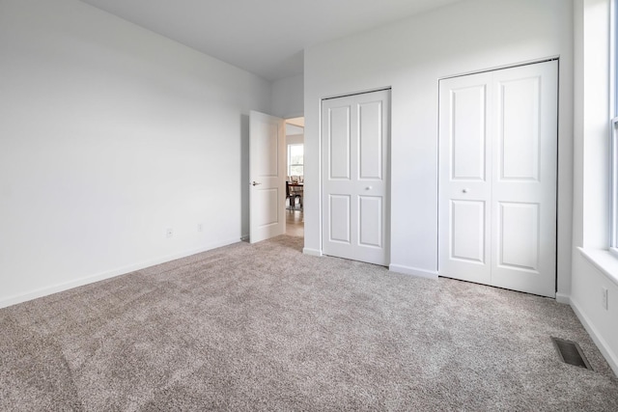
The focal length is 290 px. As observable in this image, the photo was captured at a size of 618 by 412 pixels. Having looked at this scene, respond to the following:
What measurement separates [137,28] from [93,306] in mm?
2856

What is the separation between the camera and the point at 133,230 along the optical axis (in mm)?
3182

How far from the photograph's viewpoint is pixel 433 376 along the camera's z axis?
1.47 metres

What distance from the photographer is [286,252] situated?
392 centimetres

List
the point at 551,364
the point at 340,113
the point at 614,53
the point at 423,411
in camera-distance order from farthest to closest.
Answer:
the point at 340,113 > the point at 614,53 > the point at 551,364 > the point at 423,411

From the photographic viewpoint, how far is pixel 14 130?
234 centimetres

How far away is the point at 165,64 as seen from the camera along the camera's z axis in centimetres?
344

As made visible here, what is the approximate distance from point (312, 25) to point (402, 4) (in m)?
0.94

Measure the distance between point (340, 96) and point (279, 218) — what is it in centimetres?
234

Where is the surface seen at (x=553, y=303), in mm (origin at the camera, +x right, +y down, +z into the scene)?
(1954, 778, 2318)

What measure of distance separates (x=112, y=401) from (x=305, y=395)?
87 cm

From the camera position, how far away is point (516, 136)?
2496mm

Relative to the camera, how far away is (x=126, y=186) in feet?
10.1

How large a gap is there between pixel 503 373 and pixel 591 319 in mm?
893

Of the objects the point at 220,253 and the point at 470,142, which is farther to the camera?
the point at 220,253

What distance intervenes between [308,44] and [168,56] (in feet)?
5.54

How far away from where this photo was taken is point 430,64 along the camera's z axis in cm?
282

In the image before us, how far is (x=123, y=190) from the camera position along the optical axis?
10.0 feet

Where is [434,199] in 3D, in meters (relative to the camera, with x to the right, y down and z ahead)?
(1.24, -0.07, 2.88)

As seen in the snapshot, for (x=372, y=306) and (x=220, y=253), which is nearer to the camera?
(x=372, y=306)

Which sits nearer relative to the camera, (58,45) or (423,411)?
(423,411)

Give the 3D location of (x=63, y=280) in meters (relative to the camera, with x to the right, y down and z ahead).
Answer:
(-2.24, 0.68, 2.65)

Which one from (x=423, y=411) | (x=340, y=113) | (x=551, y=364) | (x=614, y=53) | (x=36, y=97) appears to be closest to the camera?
(x=423, y=411)
